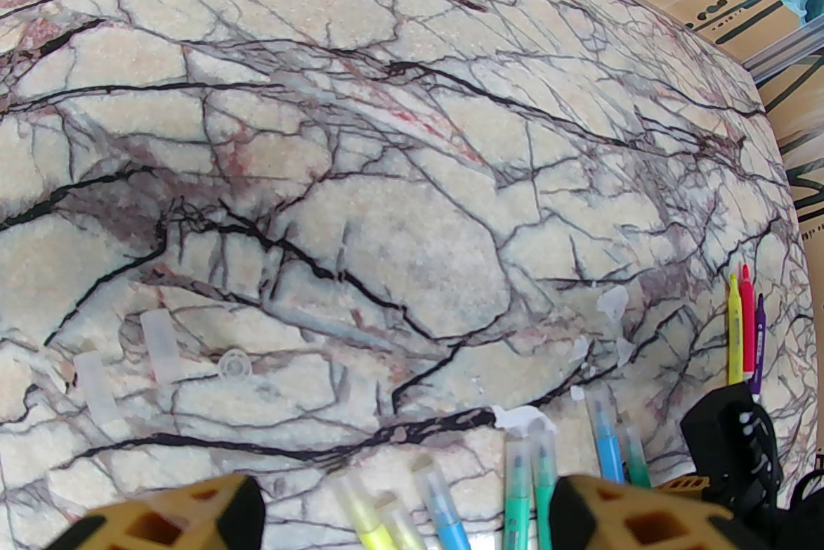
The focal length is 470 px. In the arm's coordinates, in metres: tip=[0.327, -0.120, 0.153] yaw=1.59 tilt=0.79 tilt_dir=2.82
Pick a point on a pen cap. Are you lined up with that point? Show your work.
Pen cap: at (391, 511)
Going straight down, the gripper lands at: (292, 429)
Error right in the picture ≈ 0.051 m
Error up in the picture ≈ -0.045 m
Picture right, in the arm's axes = (cos(yaw), sin(yaw)) = (cos(1.59), sin(1.59)) = (-0.019, 1.000)
Picture up, in the arm's axes = (-sin(yaw), cos(yaw)) = (-1.000, -0.019)
Move = error right * picture right + error up * picture up = 0.051 * (-0.019, 1.000) + (-0.045) * (-1.000, -0.019) = (0.044, 0.052) m
Goal = tip + move = (0.327, -0.120) + (0.044, 0.052) = (0.371, -0.068) m
Distance to move = sqrt(0.044^2 + 0.052^2) = 0.068 m
Lined up (within 0.02 m)? 0.068 >= 0.02, so no
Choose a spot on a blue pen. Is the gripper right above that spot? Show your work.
Blue pen: at (432, 486)
Going straight down, the gripper lands at: (292, 429)
Error right in the picture ≈ 0.075 m
Error up in the picture ≈ -0.033 m
Picture right, in the arm's axes = (cos(yaw), sin(yaw)) = (cos(1.59), sin(1.59)) = (-0.019, 1.000)
Picture up, in the arm's axes = (-sin(yaw), cos(yaw)) = (-1.000, -0.019)
Move = error right * picture right + error up * picture up = 0.075 * (-0.019, 1.000) + (-0.033) * (-1.000, -0.019) = (0.032, 0.076) m
Goal = tip + move = (0.327, -0.120) + (0.032, 0.076) = (0.359, -0.044) m
Distance to move = sqrt(0.032^2 + 0.076^2) = 0.082 m
Lined up (within 0.02 m)? 0.082 >= 0.02, so no
